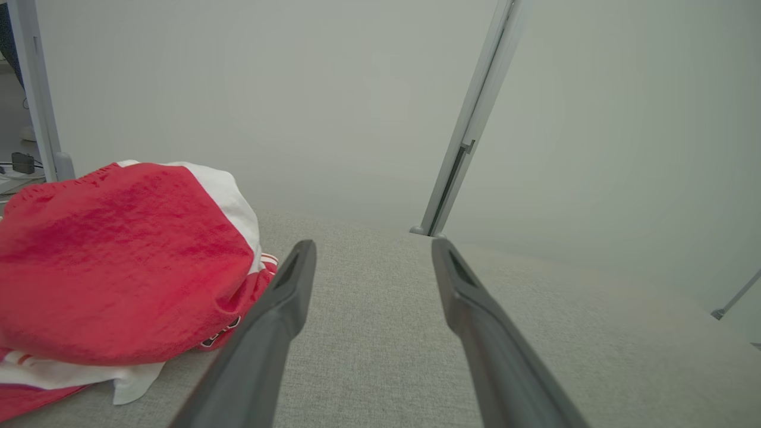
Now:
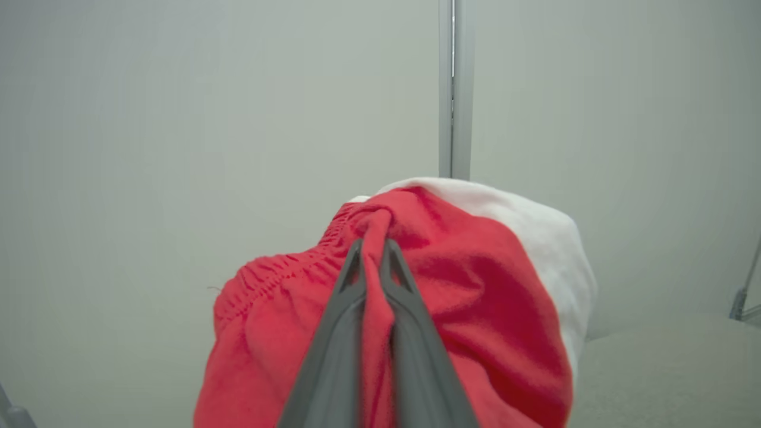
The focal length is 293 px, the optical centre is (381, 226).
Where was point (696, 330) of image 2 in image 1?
[652, 289]
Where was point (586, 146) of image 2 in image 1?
[637, 103]
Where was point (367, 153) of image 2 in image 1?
[424, 28]
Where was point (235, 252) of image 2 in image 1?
[282, 80]
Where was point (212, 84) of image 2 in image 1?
out of view
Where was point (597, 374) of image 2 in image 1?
[540, 267]
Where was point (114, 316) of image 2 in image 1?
[175, 100]
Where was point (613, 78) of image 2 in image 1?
[694, 42]
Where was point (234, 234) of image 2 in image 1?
[287, 63]
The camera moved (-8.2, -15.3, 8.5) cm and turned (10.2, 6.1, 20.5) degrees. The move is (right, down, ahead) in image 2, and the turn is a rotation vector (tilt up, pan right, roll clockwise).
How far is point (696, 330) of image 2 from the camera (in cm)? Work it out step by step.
In image 1: (652, 289)
Lens distortion: too large to triangulate
Depth by eye ≈ 50.3 cm
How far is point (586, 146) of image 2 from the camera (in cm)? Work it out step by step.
In image 1: (637, 103)
Lens distortion: too large to triangulate
Depth by eye ≈ 69.1 cm
